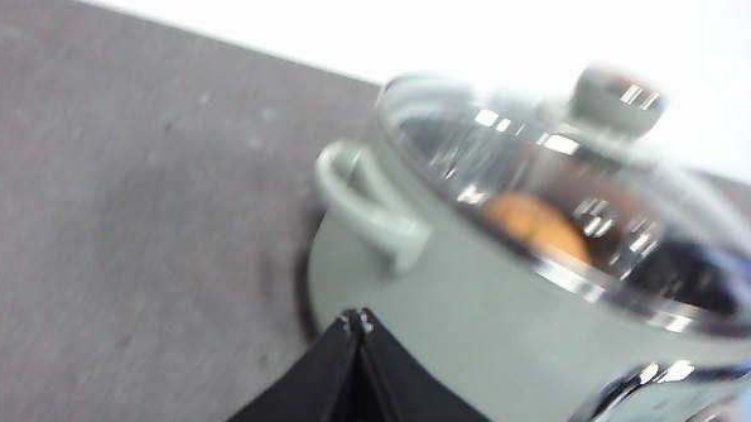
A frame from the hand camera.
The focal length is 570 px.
the lid at [620, 226] left-right relation to gripper: right
depth of the lid at [620, 226]: 0.405 m
